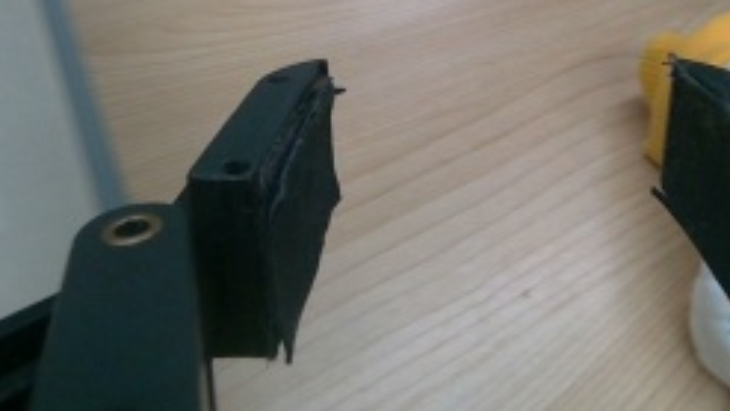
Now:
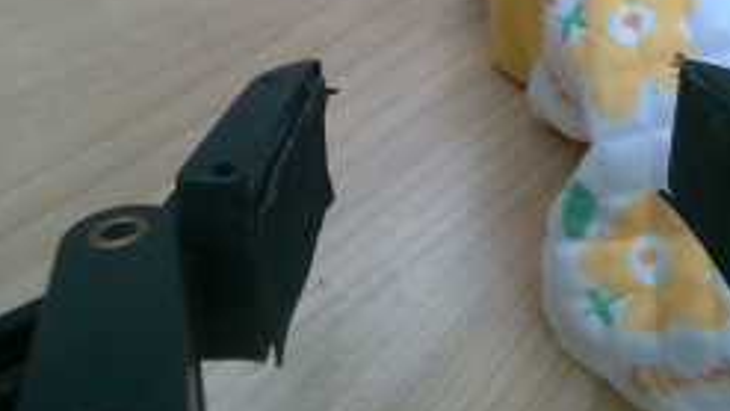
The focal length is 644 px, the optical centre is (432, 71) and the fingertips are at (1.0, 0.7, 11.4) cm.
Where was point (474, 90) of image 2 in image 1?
[630, 171]
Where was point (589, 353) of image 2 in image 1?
[726, 365]
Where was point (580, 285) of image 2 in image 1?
[726, 310]
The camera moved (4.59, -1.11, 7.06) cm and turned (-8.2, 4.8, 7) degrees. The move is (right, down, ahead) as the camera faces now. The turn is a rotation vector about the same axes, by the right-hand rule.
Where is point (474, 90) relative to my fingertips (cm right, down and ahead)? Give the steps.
Same point in image 1: (630, 171)
Lens distortion: small
Without the rotation = (630, 171) rotated by (8.2, -4.8, -7) degrees = (576, 56)
Shift in x = 576 − 474 = 102 px
Pixels from centre = 576 − 432 = 144 px
Depth = (focal length × move right − pixels from centre × move ahead) / shift = (644 × 4.59 − 144 × 7.06) / 102 = (2955.96 − 1016.64) / 102 = 1939.32 / 102 = 19.0 cm
Right of the camera = (x − centre x) × depth / focal length = (474 − 432) × 19.0 / 644 = 1.2 cm
Down from the camera = (y − centre y) × depth / focal length = (90 − 71) × 19.0 / 644 = 0.6 cm
Offset = (right, down, depth) − fingertips = (1.2, 0.6, 19.0) − (1.0, 0.7, 11.4) = (0.2, -0.1, 7.6) cm
Between the fingers? no
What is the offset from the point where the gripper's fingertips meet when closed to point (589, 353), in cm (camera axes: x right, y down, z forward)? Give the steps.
Same point in image 1: (726, 365)
Lens distortion: small
Without the rotation = (726, 365) rotated by (8.2, -4.8, -7) degrees = (676, 221)
Shift in y = 221 − 353 = -132 px
Pixels from centre = 221 − 71 = 150 px
Depth = (focal length × move down − pixels from centre × move ahead) / shift = (644 × (-1.11) − 150 × 7.06) / (-132) = (-714.84 − 1059) / (-132) = -1773.84 / (-132) = 13.4 cm
Right of the camera = (x − centre x) × depth / focal length = (589 − 432) × 13.4 / 644 = 3.3 cm
Down from the camera = (y − centre y) × depth / focal length = (353 − 71) × 13.4 / 644 = 5.9 cm
Offset = (right, down, depth) − fingertips = (3.3, 5.9, 13.4) − (1.0, 0.7, 11.4) = (2.3, 5.2, 2.0) cm
Between the fingers? no
